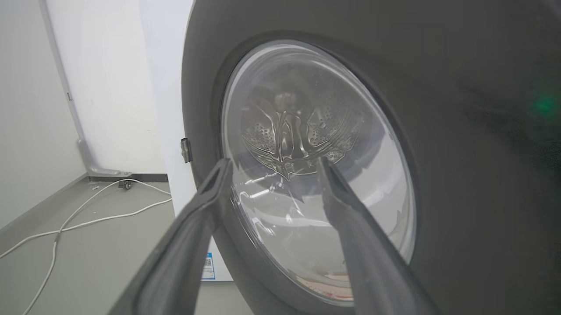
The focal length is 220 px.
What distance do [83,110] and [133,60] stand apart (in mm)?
366

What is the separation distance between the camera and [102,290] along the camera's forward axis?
601 millimetres

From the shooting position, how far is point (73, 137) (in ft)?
3.264

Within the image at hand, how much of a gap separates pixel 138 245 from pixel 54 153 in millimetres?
589

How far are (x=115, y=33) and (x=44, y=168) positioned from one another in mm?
632

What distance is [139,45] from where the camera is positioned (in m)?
0.870

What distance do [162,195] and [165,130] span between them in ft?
2.463

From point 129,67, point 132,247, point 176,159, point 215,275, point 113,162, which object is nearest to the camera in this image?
point 176,159

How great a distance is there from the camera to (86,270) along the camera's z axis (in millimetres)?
658

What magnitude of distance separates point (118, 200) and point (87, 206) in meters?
0.120

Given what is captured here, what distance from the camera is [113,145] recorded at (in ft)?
3.487

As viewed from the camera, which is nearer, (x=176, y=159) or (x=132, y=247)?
(x=176, y=159)

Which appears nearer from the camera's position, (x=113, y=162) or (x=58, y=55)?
(x=58, y=55)

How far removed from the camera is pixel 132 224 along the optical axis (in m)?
0.853

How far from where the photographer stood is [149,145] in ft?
3.505

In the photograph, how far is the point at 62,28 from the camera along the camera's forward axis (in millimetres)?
844

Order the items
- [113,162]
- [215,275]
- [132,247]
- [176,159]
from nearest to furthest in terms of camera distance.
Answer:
[176,159], [215,275], [132,247], [113,162]

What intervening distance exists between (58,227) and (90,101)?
0.559 meters

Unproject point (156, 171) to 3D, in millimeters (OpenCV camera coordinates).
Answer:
(-646, 108, 1129)

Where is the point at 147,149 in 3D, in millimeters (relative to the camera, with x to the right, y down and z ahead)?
(-662, -9, 1076)

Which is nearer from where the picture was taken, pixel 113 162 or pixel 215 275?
pixel 215 275

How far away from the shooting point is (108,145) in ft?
3.483

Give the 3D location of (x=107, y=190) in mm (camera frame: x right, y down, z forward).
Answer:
(-862, 200, 1058)
